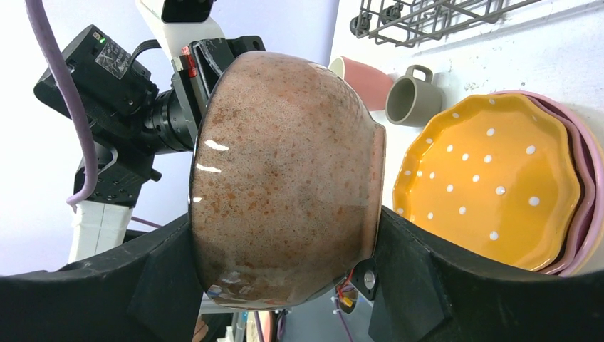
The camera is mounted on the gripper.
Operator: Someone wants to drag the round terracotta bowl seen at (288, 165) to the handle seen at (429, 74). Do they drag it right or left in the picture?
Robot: Right
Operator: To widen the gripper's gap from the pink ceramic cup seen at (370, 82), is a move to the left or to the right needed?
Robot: Left
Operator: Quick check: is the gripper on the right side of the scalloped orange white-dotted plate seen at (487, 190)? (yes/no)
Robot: No
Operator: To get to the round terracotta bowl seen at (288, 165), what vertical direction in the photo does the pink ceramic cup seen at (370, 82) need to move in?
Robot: Down
